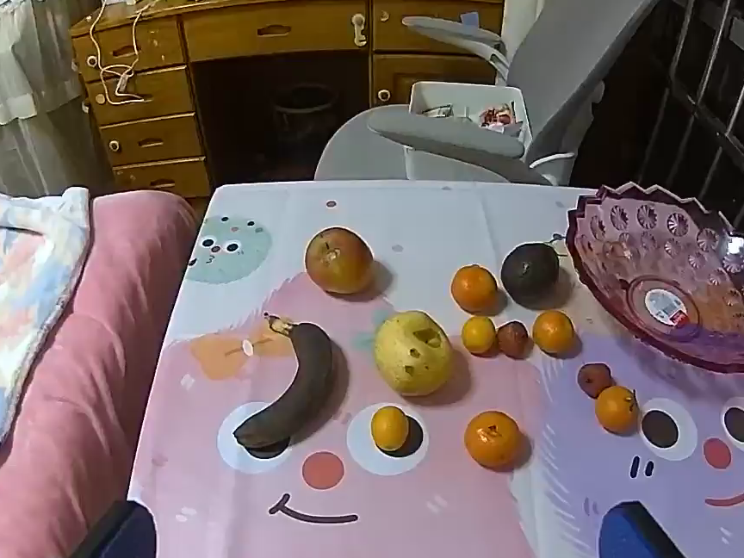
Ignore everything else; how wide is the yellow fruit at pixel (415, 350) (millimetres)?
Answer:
67 millimetres
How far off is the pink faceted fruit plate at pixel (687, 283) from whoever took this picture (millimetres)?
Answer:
552 millimetres
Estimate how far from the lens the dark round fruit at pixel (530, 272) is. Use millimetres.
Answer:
501 millimetres
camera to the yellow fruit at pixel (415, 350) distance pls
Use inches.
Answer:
17 inches
